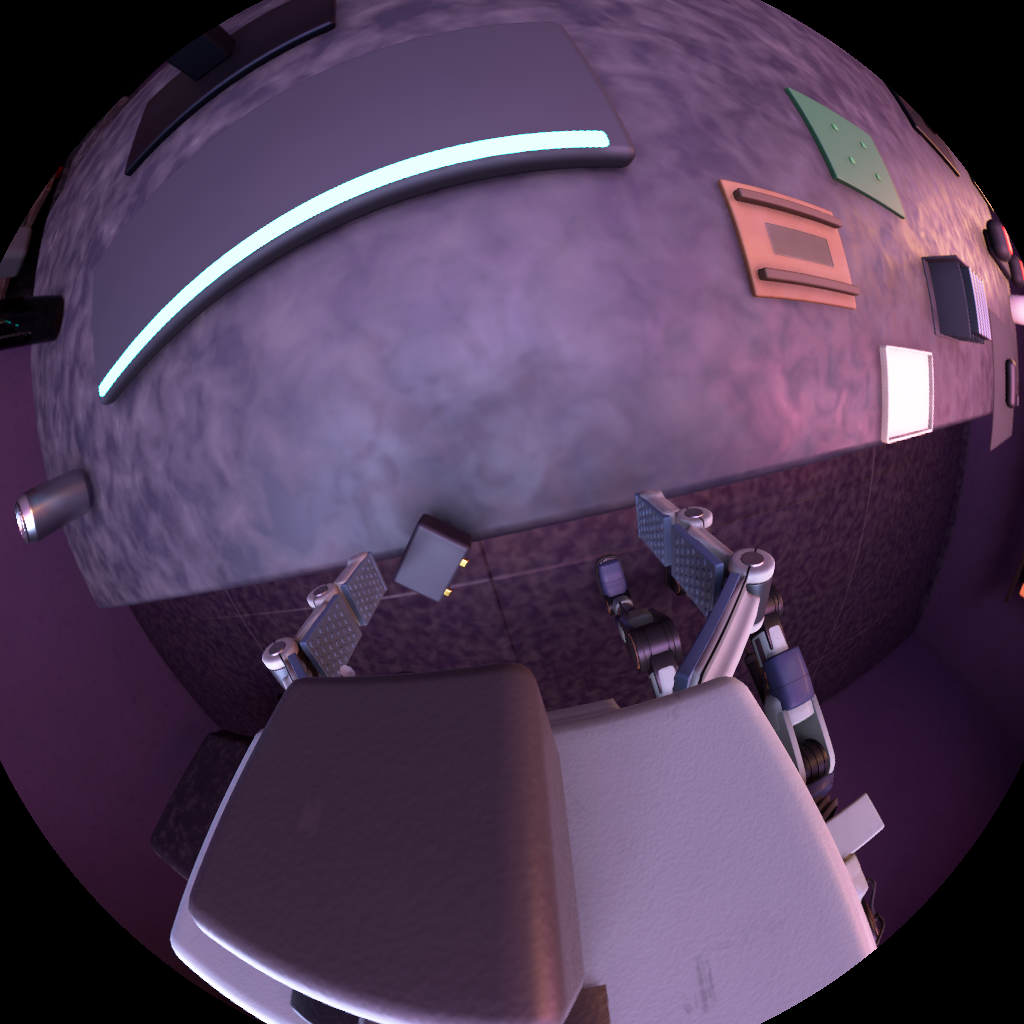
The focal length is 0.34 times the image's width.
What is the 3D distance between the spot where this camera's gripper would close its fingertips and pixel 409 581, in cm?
6.8

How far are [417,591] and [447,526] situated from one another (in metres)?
0.045

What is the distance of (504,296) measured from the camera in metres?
0.161

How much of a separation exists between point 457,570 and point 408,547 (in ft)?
0.103

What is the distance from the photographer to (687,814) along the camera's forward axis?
2.5 cm

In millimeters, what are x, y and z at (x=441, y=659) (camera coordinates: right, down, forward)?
(-272, 568, 1220)

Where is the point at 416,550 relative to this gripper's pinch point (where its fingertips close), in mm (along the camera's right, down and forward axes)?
(-50, 6, 19)

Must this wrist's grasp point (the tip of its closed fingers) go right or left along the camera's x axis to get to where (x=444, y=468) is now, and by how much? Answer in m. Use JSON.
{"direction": "left", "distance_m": 0.035}

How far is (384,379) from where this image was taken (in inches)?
6.95

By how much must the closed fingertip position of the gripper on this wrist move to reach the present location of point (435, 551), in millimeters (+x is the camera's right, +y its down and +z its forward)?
(-39, 6, 19)

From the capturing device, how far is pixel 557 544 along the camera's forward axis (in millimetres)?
1043

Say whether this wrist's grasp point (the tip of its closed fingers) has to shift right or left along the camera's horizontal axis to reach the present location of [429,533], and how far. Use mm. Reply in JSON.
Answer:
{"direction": "left", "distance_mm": 41}

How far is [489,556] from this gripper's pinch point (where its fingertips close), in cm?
89.4

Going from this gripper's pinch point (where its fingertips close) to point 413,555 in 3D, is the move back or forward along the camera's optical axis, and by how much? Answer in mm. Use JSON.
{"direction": "forward", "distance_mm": 20}

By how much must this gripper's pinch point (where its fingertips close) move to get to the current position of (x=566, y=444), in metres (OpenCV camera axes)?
(0.036, -0.055, 0.021)

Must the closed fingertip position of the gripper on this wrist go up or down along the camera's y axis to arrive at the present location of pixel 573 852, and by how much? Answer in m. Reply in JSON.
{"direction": "down", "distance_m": 0.022}

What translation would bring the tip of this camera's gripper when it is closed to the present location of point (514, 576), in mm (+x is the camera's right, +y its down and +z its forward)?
(12, 190, 912)

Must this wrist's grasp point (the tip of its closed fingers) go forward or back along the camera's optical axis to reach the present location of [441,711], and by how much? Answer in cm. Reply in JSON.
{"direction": "back", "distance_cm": 14.5}

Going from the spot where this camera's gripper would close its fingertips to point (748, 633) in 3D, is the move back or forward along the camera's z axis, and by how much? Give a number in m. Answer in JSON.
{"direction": "back", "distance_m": 0.094}

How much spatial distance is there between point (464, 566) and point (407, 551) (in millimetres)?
34
